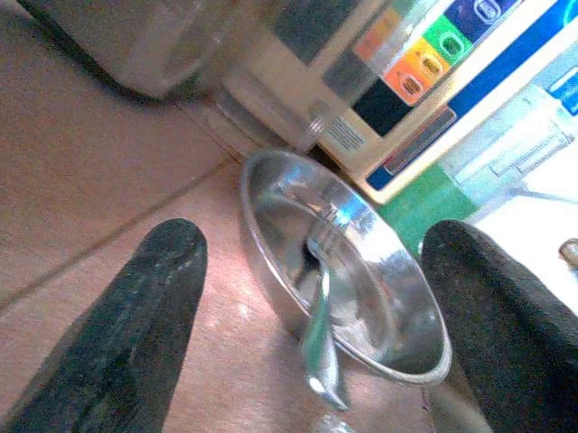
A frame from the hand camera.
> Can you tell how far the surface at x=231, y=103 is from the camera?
~26.1 centimetres
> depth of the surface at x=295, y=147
~28.5 centimetres
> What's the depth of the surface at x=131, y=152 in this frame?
~18.8 centimetres
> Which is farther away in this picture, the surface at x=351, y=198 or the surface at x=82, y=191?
the surface at x=351, y=198
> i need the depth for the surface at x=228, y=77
~25.0 centimetres
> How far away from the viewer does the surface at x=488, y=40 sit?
~26.2 centimetres
